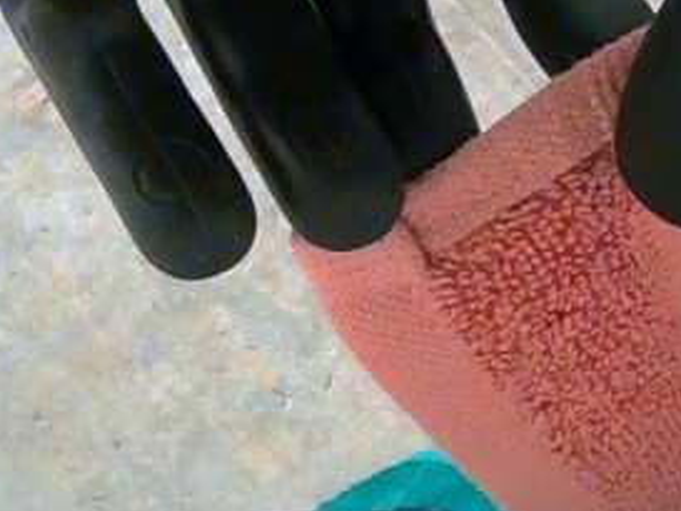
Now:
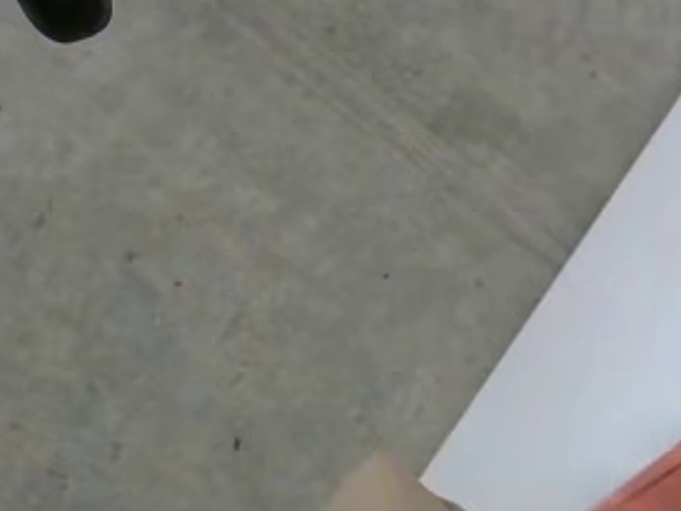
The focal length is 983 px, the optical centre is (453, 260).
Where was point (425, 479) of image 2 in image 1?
hidden
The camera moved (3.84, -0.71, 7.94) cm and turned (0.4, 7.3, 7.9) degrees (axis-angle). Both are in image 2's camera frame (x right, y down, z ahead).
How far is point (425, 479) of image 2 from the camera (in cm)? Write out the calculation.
In image 1: hidden, so can't triangulate
Depth ~ 56.9 cm
